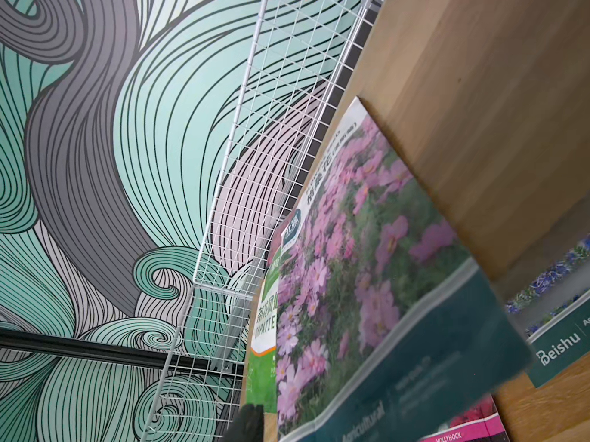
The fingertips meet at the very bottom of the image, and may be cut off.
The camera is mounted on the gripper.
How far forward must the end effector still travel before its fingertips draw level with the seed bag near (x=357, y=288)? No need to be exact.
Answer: 3 centimetres
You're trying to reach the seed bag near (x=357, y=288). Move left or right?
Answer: right
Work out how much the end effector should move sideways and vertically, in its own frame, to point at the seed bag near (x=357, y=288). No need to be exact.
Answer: 2 centimetres right, 3 centimetres up
